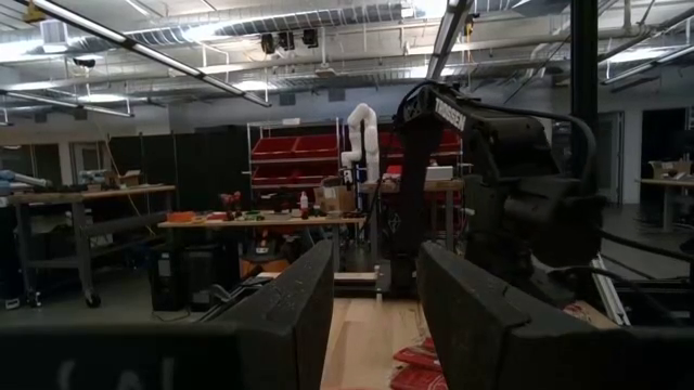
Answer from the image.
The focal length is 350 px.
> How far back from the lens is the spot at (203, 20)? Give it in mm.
3492 millimeters
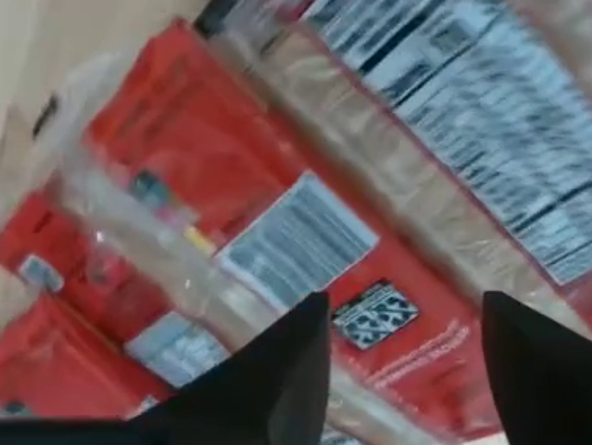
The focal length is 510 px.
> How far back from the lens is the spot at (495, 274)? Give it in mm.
147 millimeters
